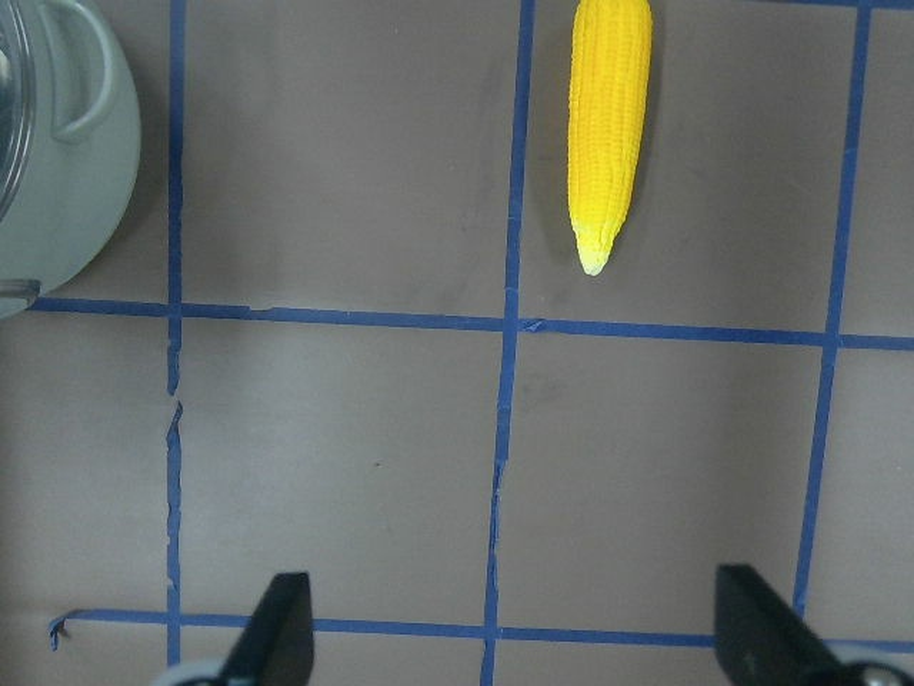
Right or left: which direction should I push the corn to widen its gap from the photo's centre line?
right
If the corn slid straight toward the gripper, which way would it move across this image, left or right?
left
